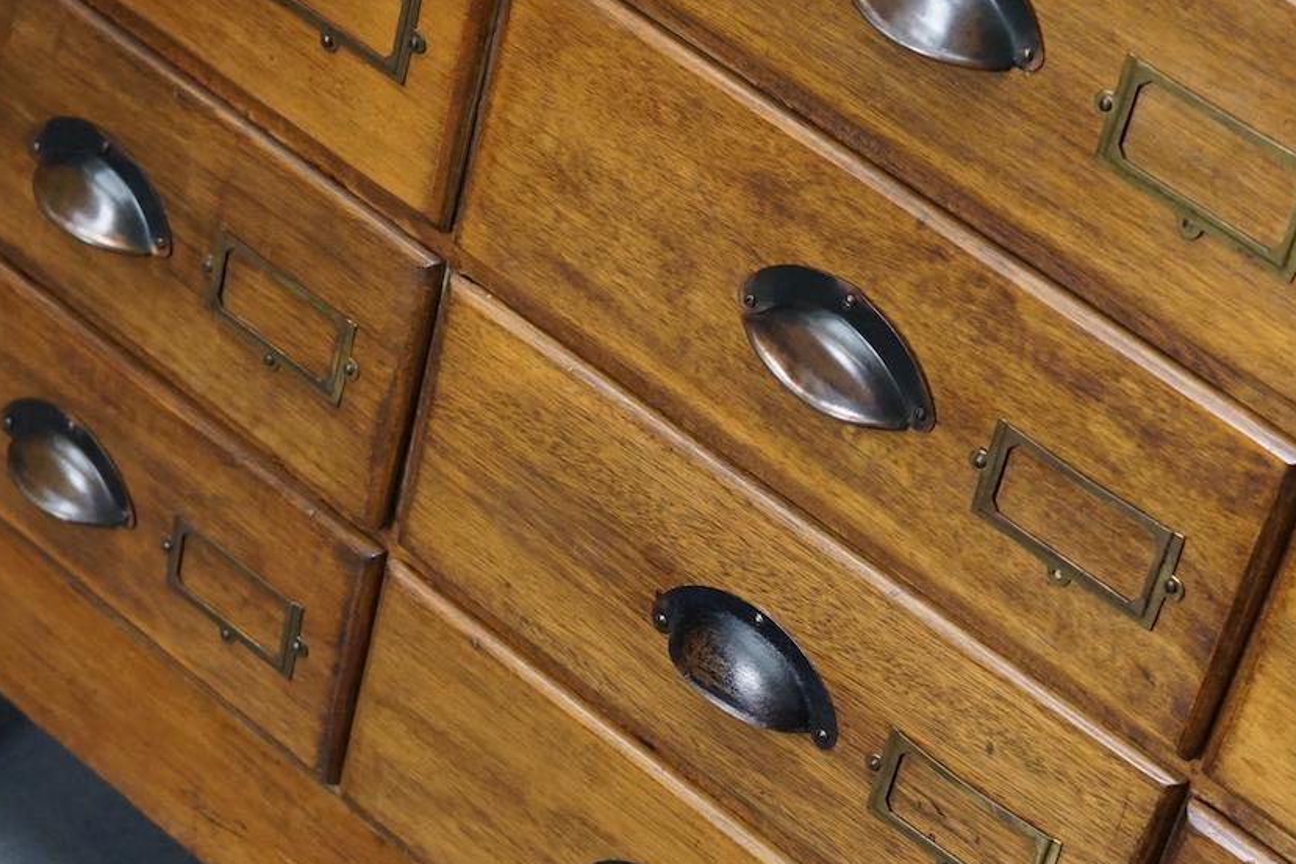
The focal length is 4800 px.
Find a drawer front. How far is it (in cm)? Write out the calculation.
Position in the image: (873, 358)
Opposite edges: (494, 80), (1242, 628)
Apparent span = sqrt((1242 - 494)**2 + (628 - 80)**2) = 927 px
Real span ~ 30.0 cm
Distance = focal length * real span / apparent span = 4800 * 30.0 / 927 = 155.3 cm
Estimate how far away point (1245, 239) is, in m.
1.44
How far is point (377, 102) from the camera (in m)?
1.64
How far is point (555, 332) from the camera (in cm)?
164.6
